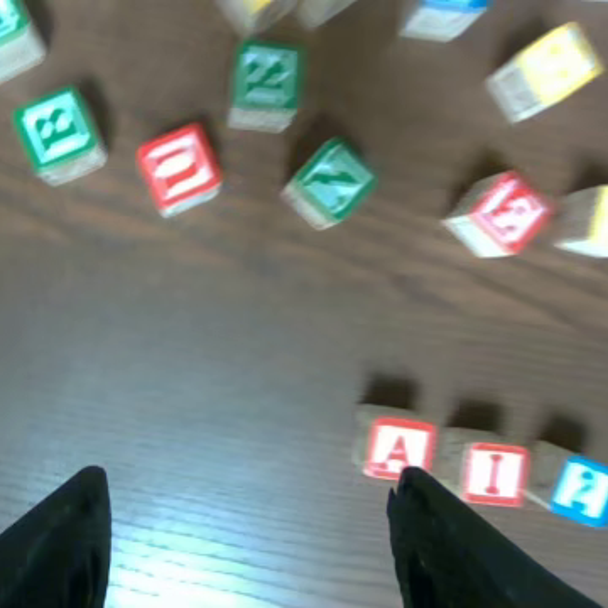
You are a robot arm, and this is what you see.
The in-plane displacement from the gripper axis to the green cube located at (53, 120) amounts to 8.7 cm to the left and 3.8 cm up.
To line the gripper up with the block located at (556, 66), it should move 14.9 cm to the right and 6.0 cm up.
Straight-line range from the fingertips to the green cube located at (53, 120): 20.7 cm.
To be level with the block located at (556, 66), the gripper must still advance 21.6 cm.
